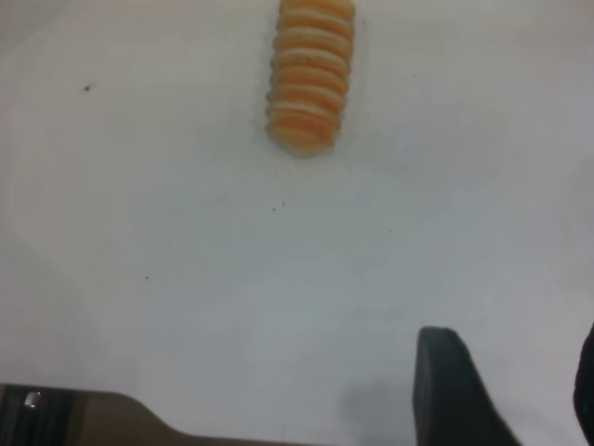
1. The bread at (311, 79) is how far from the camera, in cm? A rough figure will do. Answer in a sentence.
The depth of the bread at (311, 79) is 43 centimeters.
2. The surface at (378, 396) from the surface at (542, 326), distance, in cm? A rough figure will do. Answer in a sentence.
The actual distance between the surface at (378, 396) and the surface at (542, 326) is close to 13 centimeters.
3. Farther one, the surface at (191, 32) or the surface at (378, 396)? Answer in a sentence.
Depth comparison of the surface at (191, 32) and the surface at (378, 396): the farther is the surface at (191, 32).
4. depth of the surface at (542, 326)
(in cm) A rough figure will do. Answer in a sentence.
Looking through the camera, the surface at (542, 326) is about 42 centimeters away.
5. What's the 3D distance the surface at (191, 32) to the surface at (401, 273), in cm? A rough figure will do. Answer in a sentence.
Taking depth into account, the surface at (191, 32) and the surface at (401, 273) are 27 centimeters apart.
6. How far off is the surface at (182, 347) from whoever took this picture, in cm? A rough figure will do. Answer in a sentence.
The range from the camera to the surface at (182, 347) is 42 centimeters.
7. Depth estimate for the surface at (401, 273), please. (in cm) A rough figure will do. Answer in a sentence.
The z-distance from the camera to the surface at (401, 273) is 43 centimeters.
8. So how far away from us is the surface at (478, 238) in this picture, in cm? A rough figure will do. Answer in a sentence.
From the viewpoint of this photo, the surface at (478, 238) is 44 centimeters away.
